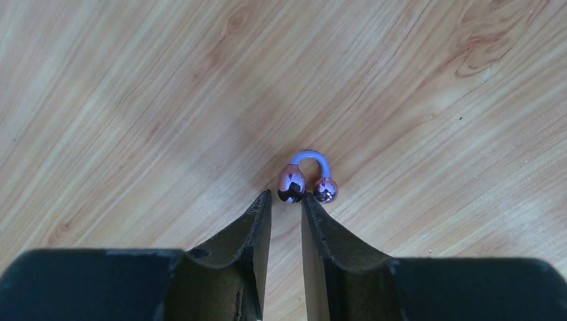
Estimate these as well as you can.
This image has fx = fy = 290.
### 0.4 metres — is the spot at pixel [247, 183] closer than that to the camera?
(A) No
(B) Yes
(B)

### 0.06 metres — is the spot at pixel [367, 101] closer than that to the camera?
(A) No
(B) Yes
(A)

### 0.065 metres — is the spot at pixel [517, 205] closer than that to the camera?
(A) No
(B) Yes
(A)

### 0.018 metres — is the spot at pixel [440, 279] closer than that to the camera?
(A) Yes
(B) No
(B)

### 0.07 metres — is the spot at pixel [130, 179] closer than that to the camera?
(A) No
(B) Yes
(A)

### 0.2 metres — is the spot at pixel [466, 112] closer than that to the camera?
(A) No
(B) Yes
(B)

